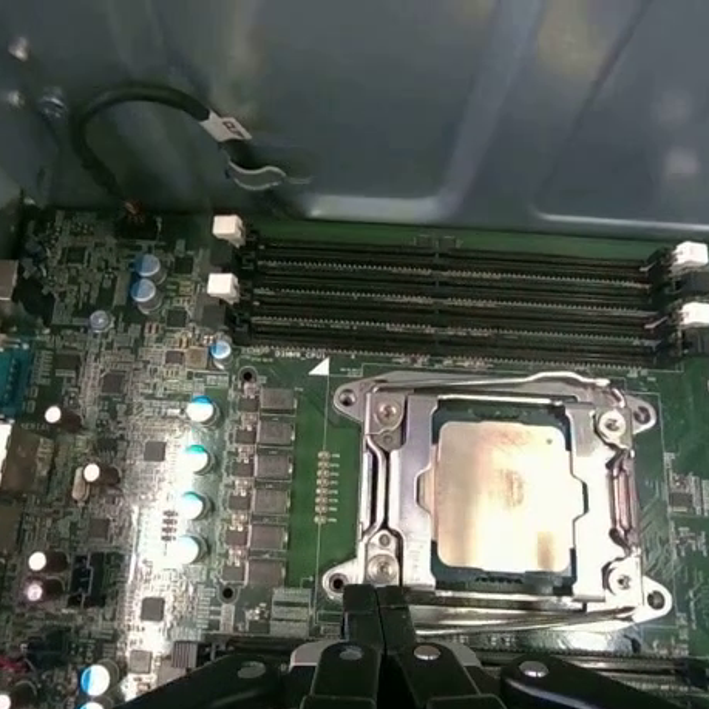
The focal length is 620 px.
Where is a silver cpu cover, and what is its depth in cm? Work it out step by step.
Pixel: (499, 479)
Endpoints: (497, 377), (497, 624)
Size in the image = 624 - 377 = 247 px
True size ≈ 7.4 cm
Distance from the camera = focal length × true size / size in the image = 620 × 7.4 / 247 = 18.6 cm
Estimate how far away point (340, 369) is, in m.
0.198
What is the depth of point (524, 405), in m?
0.193
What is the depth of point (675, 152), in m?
0.171
